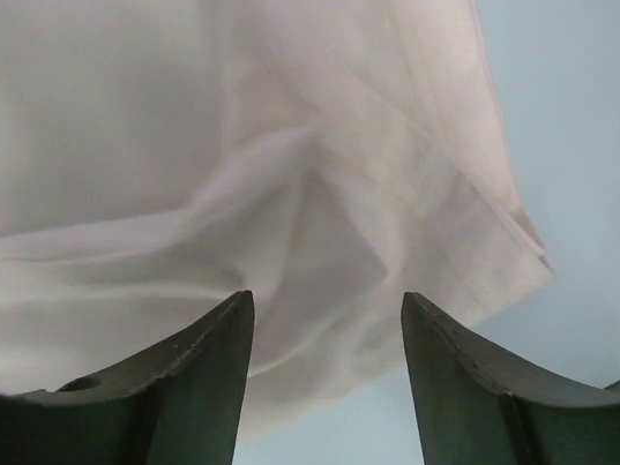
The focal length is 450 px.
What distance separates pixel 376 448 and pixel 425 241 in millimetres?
107

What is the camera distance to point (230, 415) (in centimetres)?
11.8

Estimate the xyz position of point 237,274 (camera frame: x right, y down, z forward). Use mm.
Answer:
(-25, 14, 156)

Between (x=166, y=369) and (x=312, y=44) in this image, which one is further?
(x=312, y=44)

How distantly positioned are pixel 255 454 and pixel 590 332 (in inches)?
6.23

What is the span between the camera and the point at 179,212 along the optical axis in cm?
14.8

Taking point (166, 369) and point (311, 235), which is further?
point (311, 235)

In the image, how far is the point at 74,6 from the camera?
13.2 centimetres

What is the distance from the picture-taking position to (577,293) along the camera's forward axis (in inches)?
7.19

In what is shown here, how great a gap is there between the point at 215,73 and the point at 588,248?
0.156m

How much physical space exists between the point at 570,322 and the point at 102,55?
0.202m

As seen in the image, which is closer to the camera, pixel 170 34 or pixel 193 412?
pixel 193 412

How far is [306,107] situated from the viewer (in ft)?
0.471

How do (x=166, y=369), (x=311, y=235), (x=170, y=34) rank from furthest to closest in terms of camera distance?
(x=311, y=235) → (x=170, y=34) → (x=166, y=369)

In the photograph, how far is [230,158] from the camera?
0.474 ft

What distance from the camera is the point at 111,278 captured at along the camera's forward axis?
0.150 m

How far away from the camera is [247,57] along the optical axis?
0.139 metres

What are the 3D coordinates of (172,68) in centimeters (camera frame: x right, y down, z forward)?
(-4.1, -4.9, 13.9)

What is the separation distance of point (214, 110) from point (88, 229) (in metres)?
0.056

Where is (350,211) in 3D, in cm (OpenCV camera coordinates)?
(1.4, -0.7, 15.7)

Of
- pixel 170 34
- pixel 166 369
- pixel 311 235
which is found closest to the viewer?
pixel 166 369

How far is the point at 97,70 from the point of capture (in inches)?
5.41

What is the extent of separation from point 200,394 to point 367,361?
0.101m
